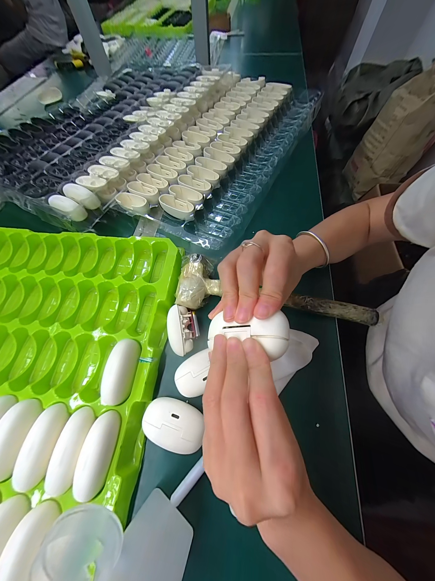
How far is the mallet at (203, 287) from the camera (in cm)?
25.6
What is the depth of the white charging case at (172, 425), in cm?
20.8
